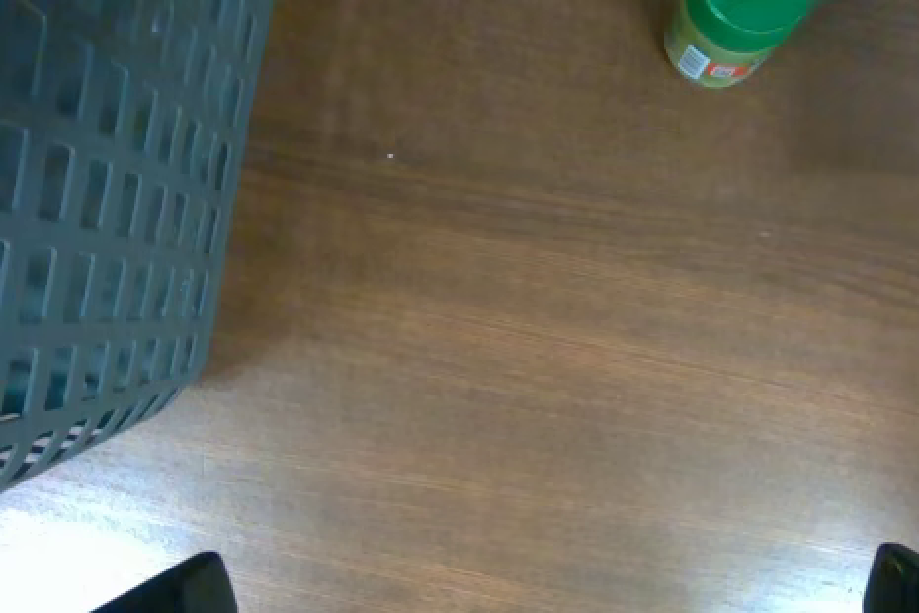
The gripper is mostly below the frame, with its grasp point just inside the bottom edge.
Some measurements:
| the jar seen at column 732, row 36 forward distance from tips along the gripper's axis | 317mm. |
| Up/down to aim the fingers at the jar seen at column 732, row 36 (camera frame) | Up. |
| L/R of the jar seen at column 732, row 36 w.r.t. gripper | Right. |
